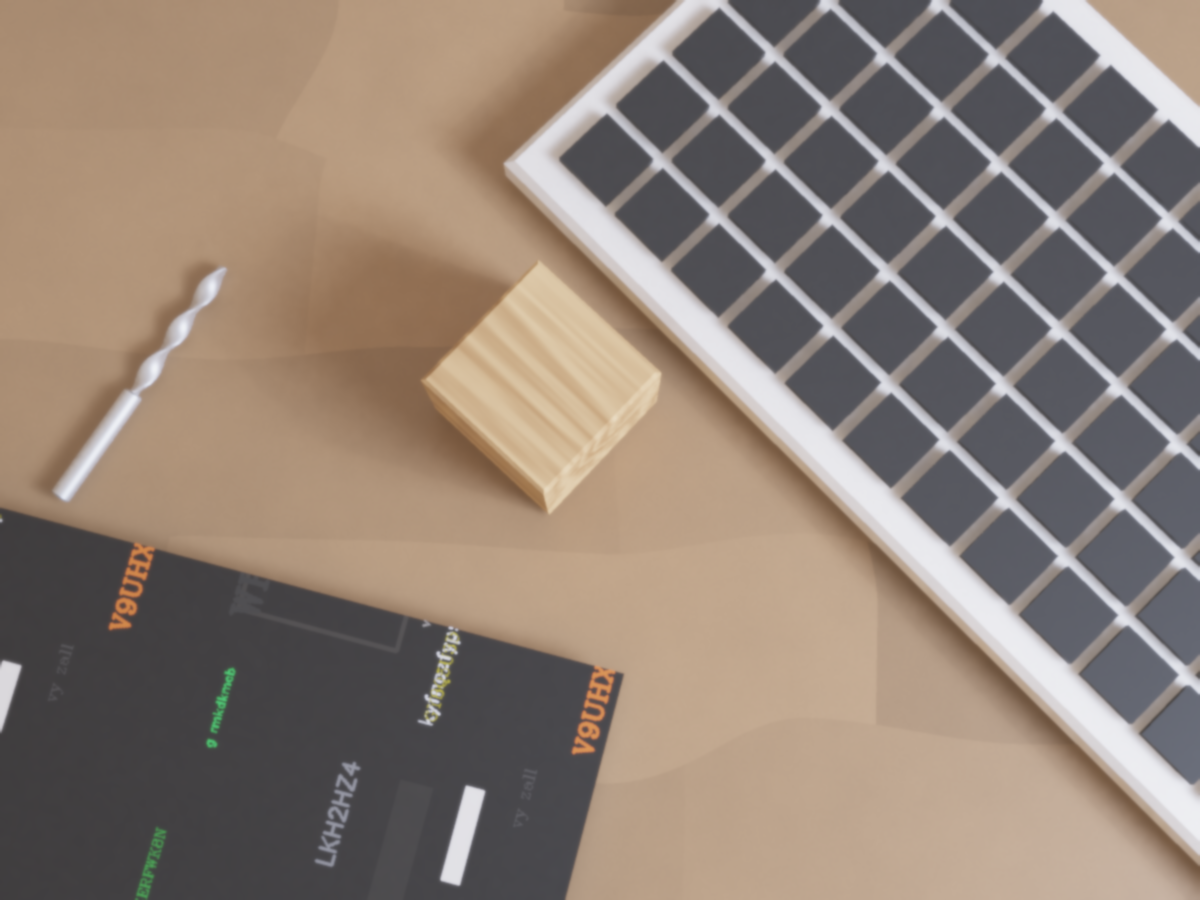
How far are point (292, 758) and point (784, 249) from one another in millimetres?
165

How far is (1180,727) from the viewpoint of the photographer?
415mm

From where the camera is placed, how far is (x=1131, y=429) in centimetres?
42.5

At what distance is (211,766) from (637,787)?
0.325 feet

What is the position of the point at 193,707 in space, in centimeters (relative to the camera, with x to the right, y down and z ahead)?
(-9.4, 6.0, 42.3)

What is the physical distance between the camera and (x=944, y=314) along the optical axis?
0.430m

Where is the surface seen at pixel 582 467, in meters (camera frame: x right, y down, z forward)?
(-0.004, 0.004, 0.421)

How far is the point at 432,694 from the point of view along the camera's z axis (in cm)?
42.3

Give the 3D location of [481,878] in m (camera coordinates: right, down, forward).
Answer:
(-0.027, 0.098, 0.417)

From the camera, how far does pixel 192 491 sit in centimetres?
44.1

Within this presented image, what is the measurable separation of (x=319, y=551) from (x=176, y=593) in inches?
1.37

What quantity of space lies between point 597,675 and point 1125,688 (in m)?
0.121

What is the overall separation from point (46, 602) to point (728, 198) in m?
0.187

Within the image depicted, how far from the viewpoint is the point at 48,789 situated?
420 millimetres

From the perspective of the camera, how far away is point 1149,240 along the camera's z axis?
0.435 m

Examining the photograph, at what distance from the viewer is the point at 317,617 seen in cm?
42.6

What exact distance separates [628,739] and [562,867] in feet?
0.112

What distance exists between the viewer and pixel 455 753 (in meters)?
0.421
